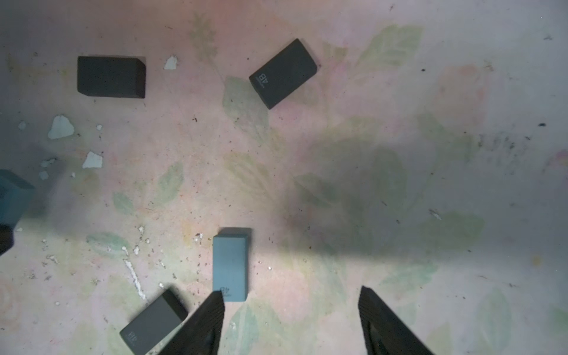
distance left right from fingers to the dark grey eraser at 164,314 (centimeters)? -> Probably 9 centimetres left.
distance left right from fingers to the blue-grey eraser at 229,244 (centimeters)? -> Probably 4 centimetres left.
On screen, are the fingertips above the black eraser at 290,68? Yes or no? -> No.
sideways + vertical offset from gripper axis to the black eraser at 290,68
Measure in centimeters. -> It needs 0 centimetres right and 9 centimetres up.
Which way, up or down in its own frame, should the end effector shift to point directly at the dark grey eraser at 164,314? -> The gripper should go down.
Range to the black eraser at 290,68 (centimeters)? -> It's roughly 14 centimetres from the lens.
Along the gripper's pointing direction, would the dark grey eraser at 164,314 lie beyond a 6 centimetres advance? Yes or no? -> no
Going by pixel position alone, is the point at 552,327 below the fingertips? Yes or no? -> Yes.
